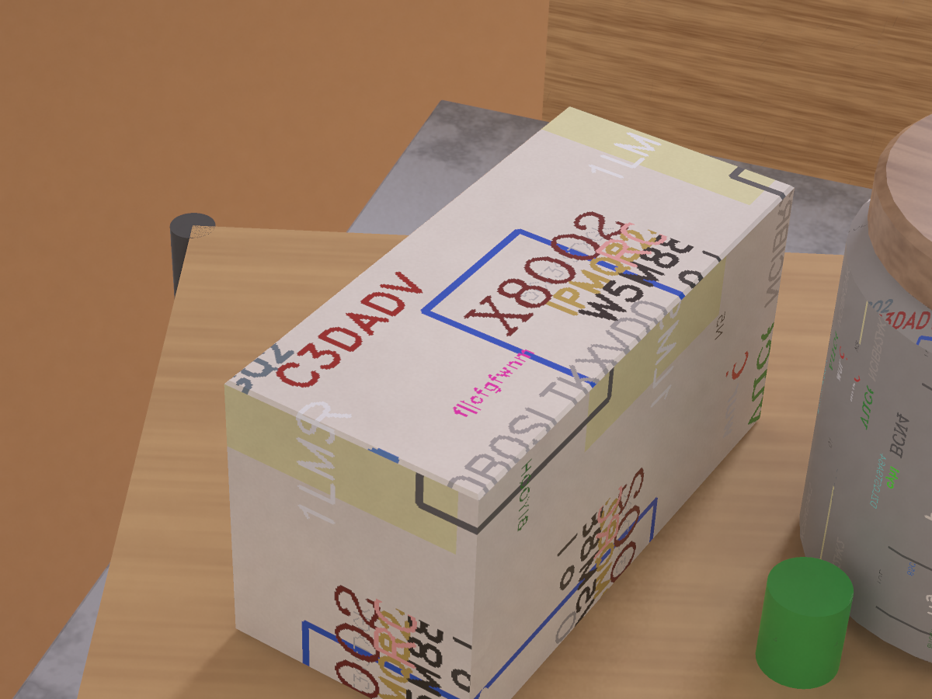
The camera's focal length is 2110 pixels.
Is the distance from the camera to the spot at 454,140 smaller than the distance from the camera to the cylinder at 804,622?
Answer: no
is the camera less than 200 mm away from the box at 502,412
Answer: no
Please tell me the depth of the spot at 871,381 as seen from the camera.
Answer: approximately 449 mm
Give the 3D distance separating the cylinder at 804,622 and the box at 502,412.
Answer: approximately 86 mm
